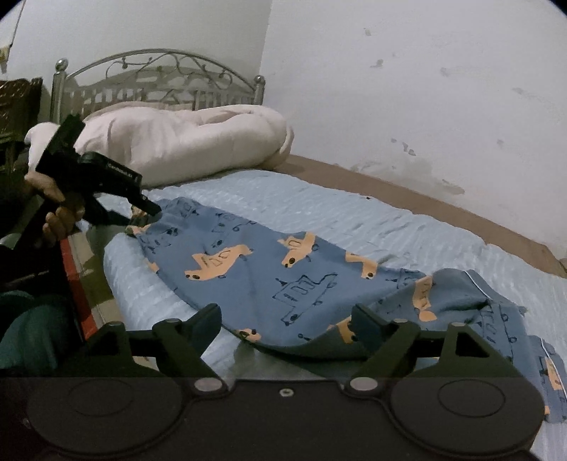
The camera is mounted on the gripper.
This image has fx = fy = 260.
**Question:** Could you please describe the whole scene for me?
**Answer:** A bed with a pale blue cover and a curved metal headboard stands against a plain, light wall, with puffy cream bedding piled near its head. A dark blue patterned piece of fabric is spread across the bed. On the left, a person's hand holds a black gripper device, and black gripper jaws fill the bottom of the view.

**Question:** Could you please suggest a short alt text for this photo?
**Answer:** Patterned blue fabric spread on a bed, seen from behind black gripper jaws.

**Question:** When you look at this photo, can you tell me which of the two, the pants seen at 269,273 or the quilt seen at 184,142, is positioned farther away from the camera that took it?
**Answer:** The quilt.

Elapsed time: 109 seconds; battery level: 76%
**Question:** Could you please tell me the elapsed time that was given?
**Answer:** 109 seconds

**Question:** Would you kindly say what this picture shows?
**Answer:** It shows a blue patterned cloth laid out on a bed, with a person holding a black gripper device on the left and another gripper's black jaws in the foreground.

